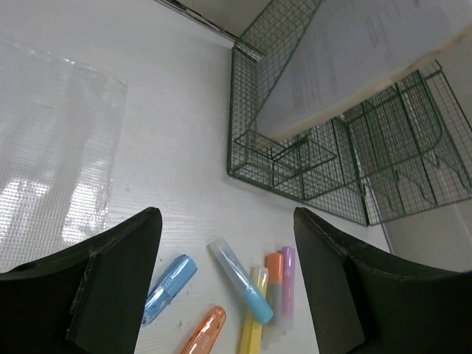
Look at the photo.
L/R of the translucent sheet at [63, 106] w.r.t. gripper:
left
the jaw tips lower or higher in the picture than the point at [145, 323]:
higher
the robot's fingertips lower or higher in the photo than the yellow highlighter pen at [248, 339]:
higher
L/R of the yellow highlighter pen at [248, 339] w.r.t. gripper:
right
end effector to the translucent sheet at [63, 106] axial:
19cm
